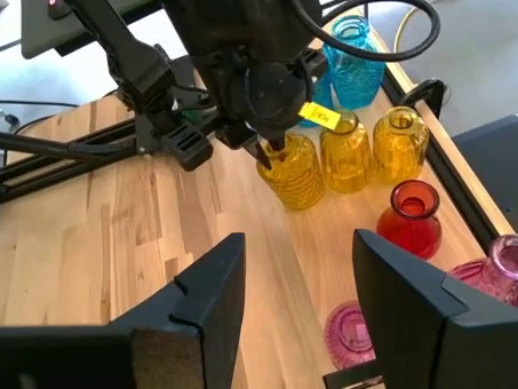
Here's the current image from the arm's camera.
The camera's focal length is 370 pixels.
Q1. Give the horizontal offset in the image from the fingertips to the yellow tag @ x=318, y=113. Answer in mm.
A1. right by 37

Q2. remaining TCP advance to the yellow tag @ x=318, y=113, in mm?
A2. 247

